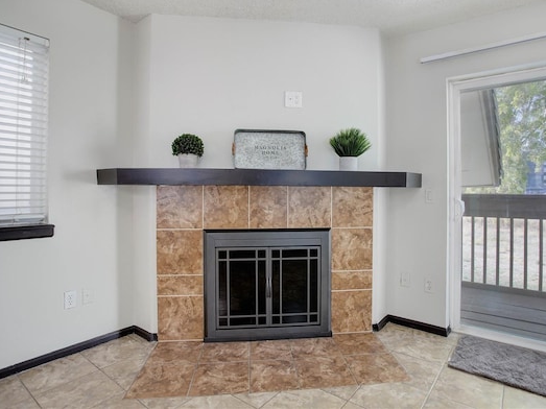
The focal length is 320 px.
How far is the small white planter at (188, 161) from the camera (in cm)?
204.1
